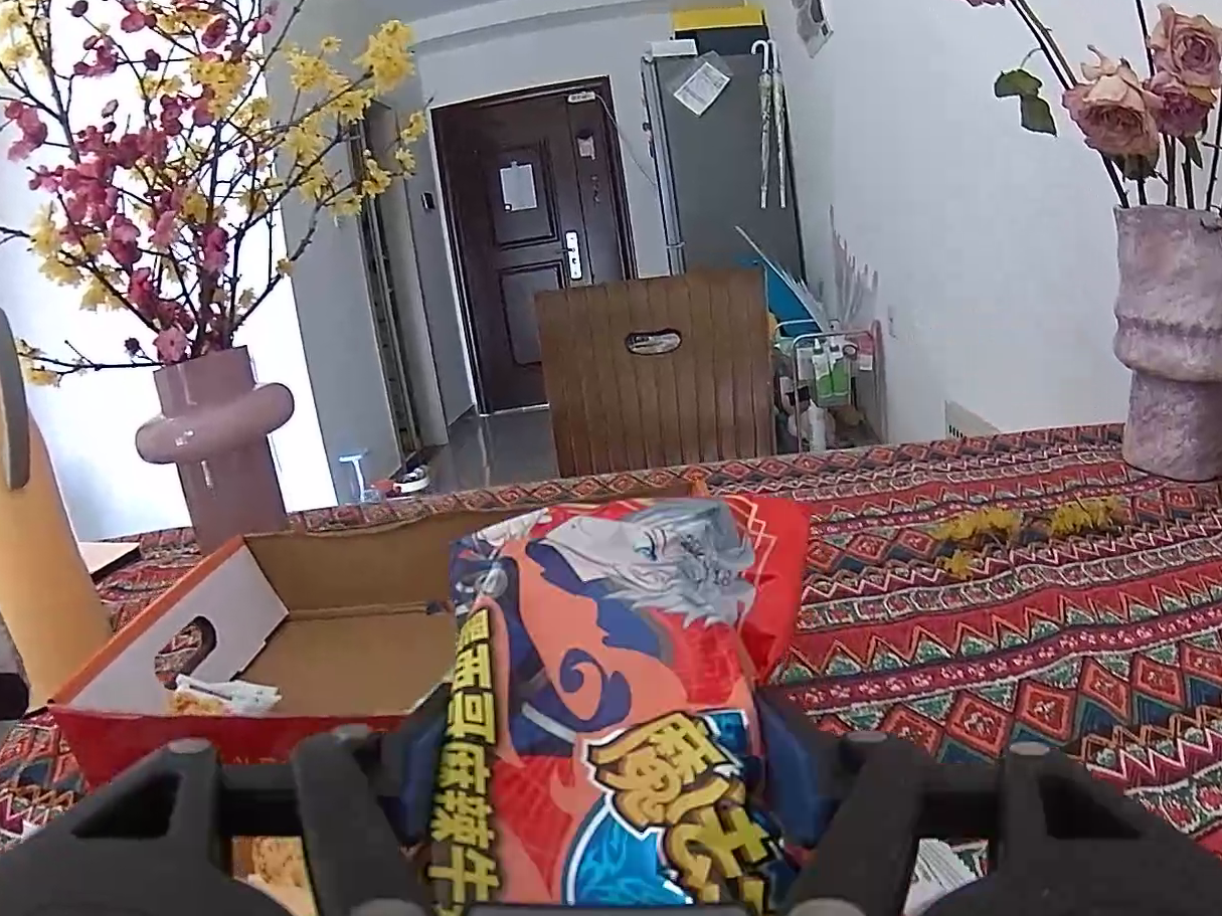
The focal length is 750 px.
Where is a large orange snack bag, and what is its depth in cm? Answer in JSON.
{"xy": [599, 753], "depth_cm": 10.7}
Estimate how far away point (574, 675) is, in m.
0.117
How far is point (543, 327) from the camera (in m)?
1.252
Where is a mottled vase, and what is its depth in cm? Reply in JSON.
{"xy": [1181, 322], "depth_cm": 46.6}
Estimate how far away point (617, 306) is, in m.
1.239
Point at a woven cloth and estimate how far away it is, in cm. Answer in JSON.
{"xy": [1214, 671], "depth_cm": 28.4}
